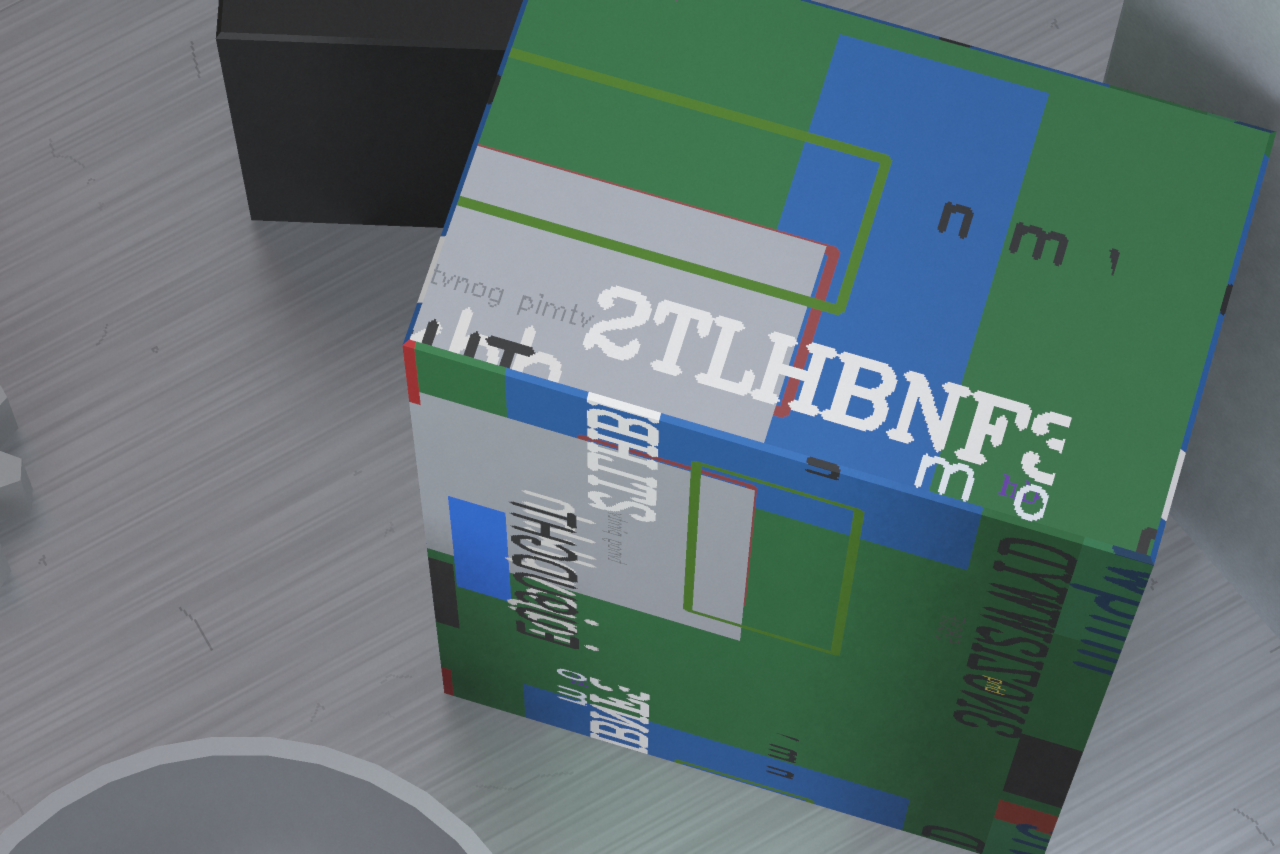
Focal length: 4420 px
The 3D distance between the box near (815, 397) and pixel (342, 829) comes to 159 mm.
The 3D distance between pixel (659, 485) and pixel (1075, 741) comes to 88 mm.
The 3D distance between pixel (526, 464) and pixel (443, 542) comes to 48 mm.
The 3D distance between pixel (1089, 353) and pixel (859, 544) comes to 43 mm.
